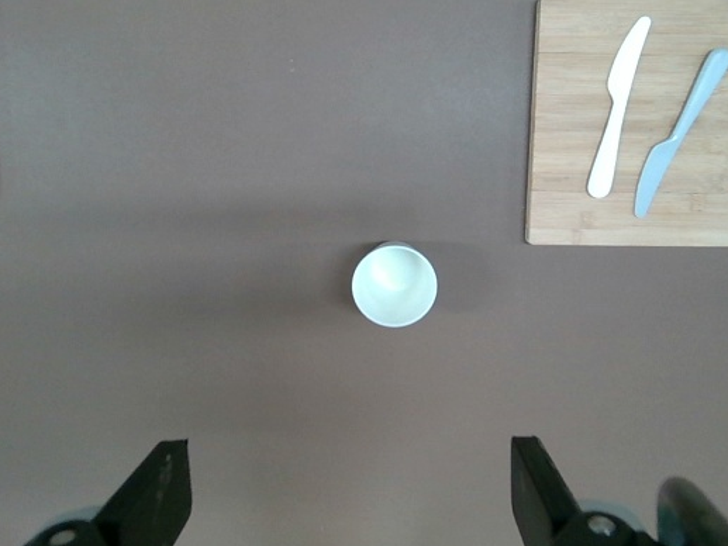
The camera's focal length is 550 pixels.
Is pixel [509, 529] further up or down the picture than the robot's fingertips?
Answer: down
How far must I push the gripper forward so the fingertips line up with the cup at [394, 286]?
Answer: approximately 15.6 in
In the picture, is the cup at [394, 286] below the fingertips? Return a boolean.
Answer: false
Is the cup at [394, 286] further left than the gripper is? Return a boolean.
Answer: false
